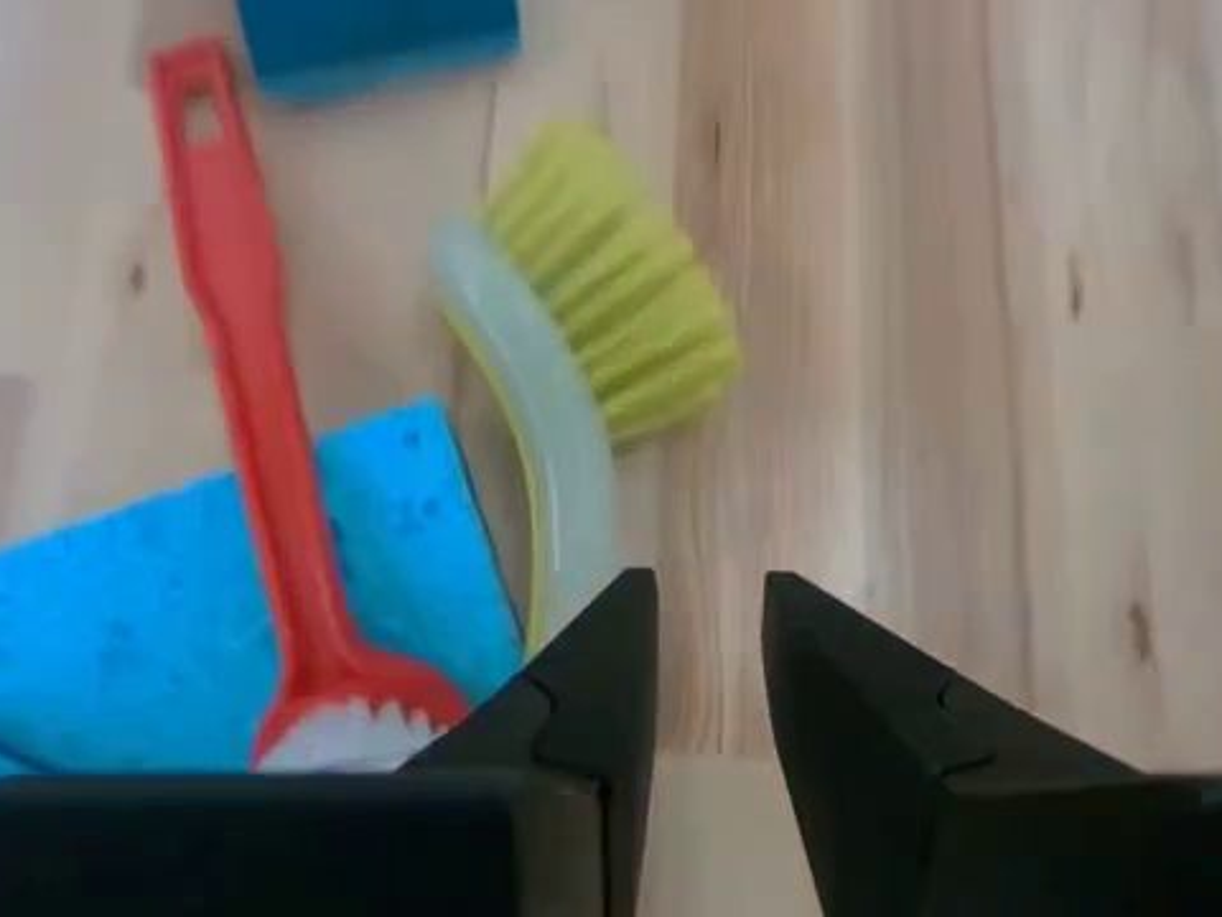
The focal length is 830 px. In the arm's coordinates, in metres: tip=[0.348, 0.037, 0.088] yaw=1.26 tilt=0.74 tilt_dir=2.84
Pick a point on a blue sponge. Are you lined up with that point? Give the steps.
Blue sponge: pixel (329, 47)
Going straight down, the gripper lands at: (682, 677)
Offset right in the image ~ -0.079 m
Offset up in the image ~ 0.135 m
Image right, in the arm's axes = (cos(yaw), sin(yaw)) = (cos(1.26), sin(1.26)) = (0.306, 0.952)
Image up, in the arm's axes = (-sin(yaw), cos(yaw)) = (-0.952, 0.306)
Move = offset right * image right + offset up * image up = -0.079 * (0.306, 0.952) + 0.135 * (-0.952, 0.306) = (-0.153, -0.034) m
Target = tip + move = (0.348, 0.037) + (-0.153, -0.034) = (0.195, 0.003) m
Length of the move = sqrt((-0.153)**2 + (-0.034)**2) = 0.157 m
Lined up (within 0.02 m)? 0.157 >= 0.02, so no
